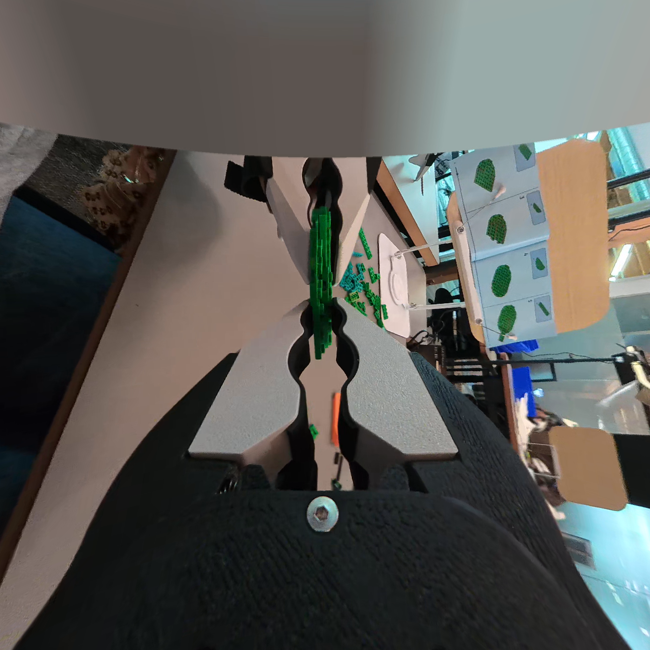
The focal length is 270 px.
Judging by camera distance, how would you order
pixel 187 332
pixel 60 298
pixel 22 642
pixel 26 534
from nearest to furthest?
pixel 22 642, pixel 26 534, pixel 187 332, pixel 60 298

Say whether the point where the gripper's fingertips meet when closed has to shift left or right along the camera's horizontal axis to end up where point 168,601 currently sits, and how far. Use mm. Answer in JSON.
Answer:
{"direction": "left", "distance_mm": 23}

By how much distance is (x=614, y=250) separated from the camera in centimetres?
367.7

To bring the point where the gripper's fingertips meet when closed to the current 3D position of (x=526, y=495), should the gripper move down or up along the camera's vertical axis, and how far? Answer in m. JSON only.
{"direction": "down", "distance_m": 0.049}

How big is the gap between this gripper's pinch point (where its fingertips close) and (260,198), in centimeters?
10.5

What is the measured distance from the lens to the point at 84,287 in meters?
0.295

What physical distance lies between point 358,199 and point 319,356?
101mm

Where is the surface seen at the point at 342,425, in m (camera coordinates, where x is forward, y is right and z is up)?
(0.077, 0.005, -0.028)

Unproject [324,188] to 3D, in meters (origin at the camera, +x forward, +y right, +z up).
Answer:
(0.189, -0.001, 0.095)

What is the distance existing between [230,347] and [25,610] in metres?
0.191

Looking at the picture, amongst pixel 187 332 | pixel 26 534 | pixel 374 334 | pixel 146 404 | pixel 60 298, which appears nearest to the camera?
pixel 374 334

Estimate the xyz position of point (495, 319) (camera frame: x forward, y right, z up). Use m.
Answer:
(0.564, 0.353, 0.012)

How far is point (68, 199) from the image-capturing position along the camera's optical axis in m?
0.743

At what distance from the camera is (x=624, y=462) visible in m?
1.207

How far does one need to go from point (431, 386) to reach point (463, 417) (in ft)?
0.040

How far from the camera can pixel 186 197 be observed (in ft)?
0.820

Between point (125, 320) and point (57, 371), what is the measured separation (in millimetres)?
161

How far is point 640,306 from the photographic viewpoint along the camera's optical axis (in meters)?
3.058

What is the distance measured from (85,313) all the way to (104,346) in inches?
6.07

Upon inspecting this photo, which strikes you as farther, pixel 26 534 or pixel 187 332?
pixel 187 332

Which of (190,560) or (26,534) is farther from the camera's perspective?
(26,534)

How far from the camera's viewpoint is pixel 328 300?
13.4 cm

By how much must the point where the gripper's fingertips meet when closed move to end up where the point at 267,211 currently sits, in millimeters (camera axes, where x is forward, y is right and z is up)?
(180, -69, 125)

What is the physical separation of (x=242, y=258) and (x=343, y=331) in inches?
8.78

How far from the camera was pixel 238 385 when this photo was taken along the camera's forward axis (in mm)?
82

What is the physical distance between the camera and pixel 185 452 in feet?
0.211
